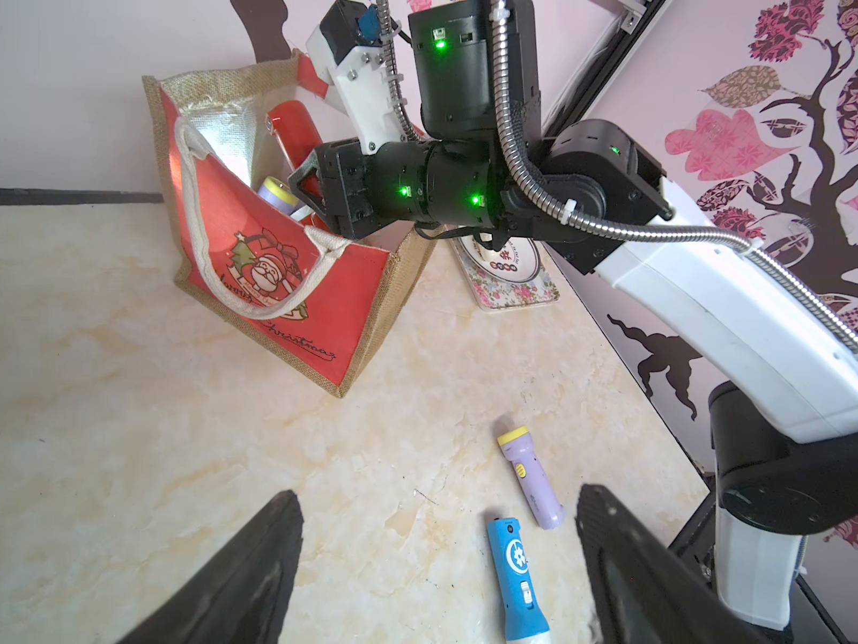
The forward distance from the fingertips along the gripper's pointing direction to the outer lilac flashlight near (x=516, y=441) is 11.8 inches.
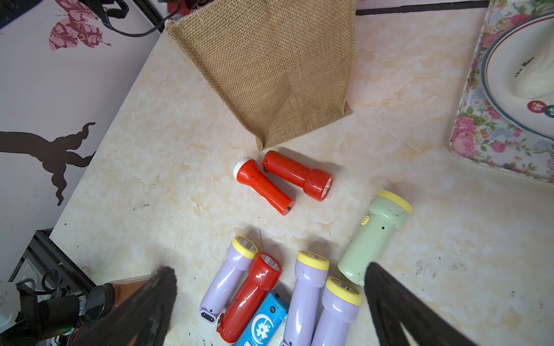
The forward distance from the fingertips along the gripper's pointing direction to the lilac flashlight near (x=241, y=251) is 5.9 inches.
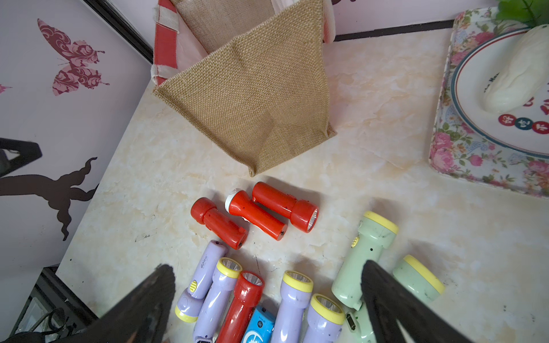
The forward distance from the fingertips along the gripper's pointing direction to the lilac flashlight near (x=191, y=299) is 5.4 inches.
